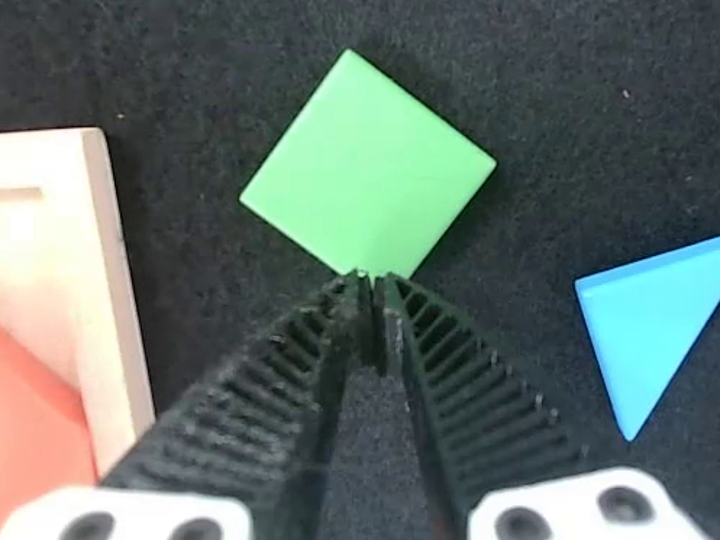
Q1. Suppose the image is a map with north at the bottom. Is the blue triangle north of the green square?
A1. yes

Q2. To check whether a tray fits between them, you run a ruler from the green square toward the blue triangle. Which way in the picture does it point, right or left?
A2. right

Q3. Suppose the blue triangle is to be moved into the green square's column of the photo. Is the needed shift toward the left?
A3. yes

